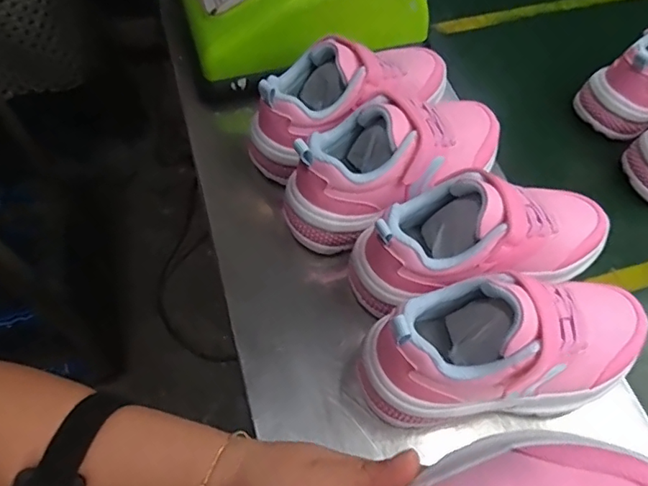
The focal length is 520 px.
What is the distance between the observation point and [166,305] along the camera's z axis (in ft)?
3.702

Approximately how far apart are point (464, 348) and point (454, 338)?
0.011 m

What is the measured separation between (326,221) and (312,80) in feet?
0.432

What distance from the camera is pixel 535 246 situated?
36.6 cm

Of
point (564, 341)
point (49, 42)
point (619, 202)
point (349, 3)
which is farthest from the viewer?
point (49, 42)

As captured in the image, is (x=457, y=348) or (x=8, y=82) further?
(x=8, y=82)

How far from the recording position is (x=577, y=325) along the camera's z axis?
1.104 ft

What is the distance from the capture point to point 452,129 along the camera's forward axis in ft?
1.382

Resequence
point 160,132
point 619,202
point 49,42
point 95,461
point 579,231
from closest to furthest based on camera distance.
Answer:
point 95,461 < point 579,231 < point 619,202 < point 49,42 < point 160,132

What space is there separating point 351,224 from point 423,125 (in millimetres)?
90

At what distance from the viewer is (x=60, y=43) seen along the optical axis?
978mm

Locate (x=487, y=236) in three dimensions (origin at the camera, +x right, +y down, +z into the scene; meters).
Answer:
(0.105, -0.004, 0.339)

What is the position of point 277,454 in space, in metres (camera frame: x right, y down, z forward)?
(-0.023, 0.106, 0.262)

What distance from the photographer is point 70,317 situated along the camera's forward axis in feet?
3.215

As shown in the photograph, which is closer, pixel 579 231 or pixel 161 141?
pixel 579 231

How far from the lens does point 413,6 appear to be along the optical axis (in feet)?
1.622

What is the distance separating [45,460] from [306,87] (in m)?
0.331

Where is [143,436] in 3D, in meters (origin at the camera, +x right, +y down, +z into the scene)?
(-0.098, 0.105, 0.282)

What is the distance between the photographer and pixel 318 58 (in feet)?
1.391

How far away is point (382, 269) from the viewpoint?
0.357 m

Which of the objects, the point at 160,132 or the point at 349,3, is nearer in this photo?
the point at 349,3

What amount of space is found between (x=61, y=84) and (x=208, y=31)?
2.339 ft

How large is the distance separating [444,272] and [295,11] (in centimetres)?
26.5
